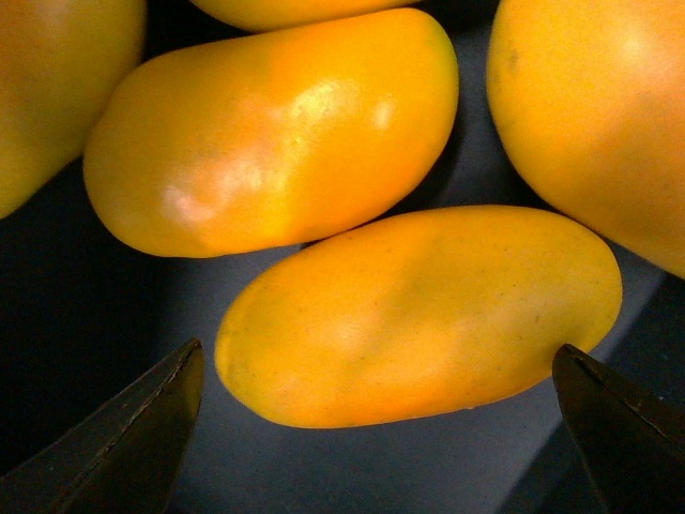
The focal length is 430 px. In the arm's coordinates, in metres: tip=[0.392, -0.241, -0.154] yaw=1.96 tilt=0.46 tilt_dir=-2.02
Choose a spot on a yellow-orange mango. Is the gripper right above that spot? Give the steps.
Yellow-orange mango: pixel (417, 315)
Where the gripper would land: (376, 357)
Gap right in the image ≈ 0.009 m
Gap up in the image ≈ 0.011 m
Image right, in the arm's axes = (cos(yaw), sin(yaw)) = (cos(1.96), sin(1.96)) = (-0.379, 0.925)
Image up, in the arm's axes = (-sin(yaw), cos(yaw)) = (-0.925, -0.379)
Move = gap right * image right + gap up * image up = 0.009 * (-0.379, 0.925) + 0.011 * (-0.925, -0.379) = (-0.014, 0.004) m
New position = tip + move = (0.392, -0.241) + (-0.014, 0.004) = (0.378, -0.237) m
Distance to move = sqrt((-0.014)^2 + 0.004^2) = 0.015 m
Lined up (within 0.02 m)? 0.015 < 0.02, so yes
